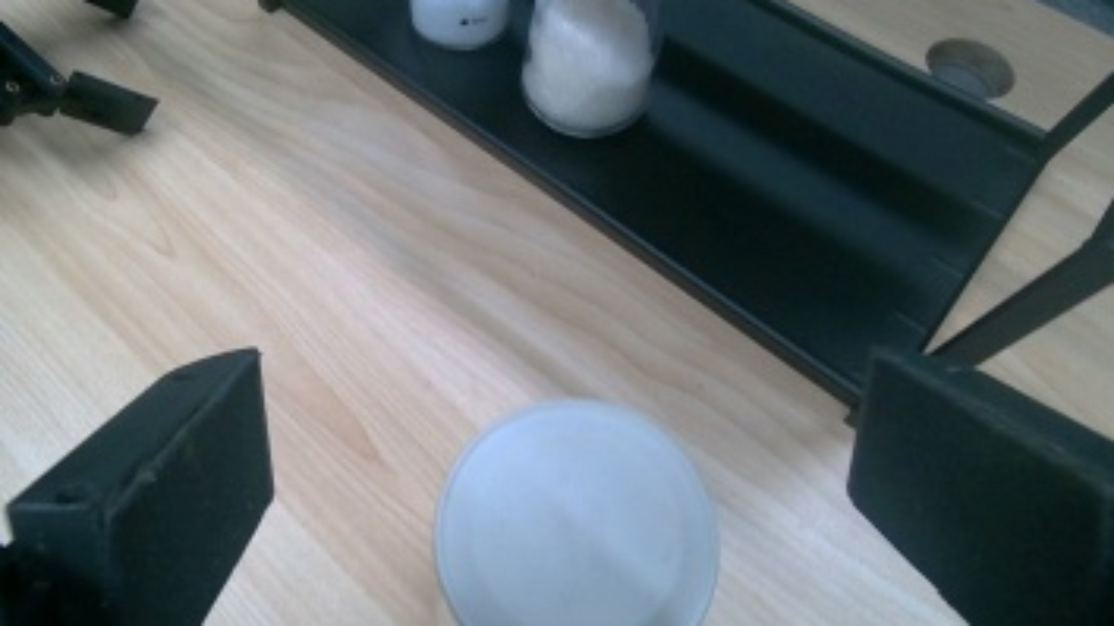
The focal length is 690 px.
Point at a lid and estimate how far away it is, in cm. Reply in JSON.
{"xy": [577, 539], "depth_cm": 13.9}
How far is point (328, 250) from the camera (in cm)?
33.8
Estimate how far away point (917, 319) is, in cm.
31.5
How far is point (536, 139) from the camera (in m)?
0.361
